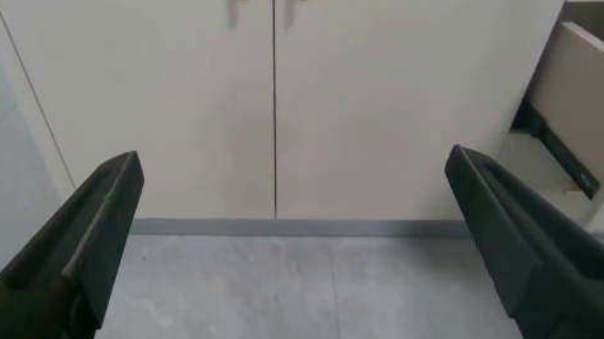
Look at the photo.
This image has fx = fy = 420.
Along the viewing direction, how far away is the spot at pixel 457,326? 83.4 centimetres
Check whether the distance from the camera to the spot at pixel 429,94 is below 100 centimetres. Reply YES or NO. YES
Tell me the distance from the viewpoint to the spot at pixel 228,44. 62.7 centimetres
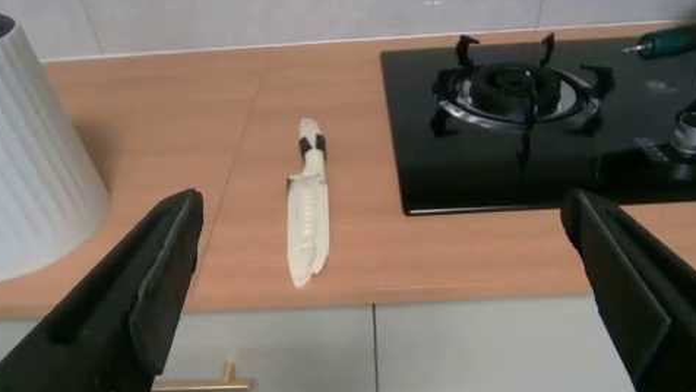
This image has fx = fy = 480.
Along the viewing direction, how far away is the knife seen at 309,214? 43.8 centimetres
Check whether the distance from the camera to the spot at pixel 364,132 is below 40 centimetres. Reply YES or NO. NO
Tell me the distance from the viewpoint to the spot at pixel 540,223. 43.6 centimetres
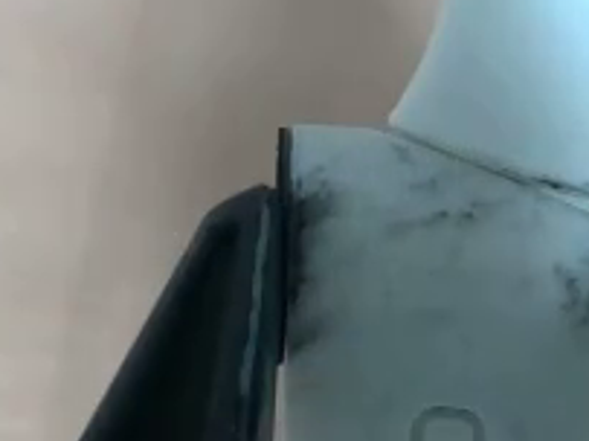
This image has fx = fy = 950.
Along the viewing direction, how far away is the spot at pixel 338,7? 30.3 centimetres
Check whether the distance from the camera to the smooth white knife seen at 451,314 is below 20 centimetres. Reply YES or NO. YES
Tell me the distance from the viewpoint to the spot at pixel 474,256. 12.3 centimetres
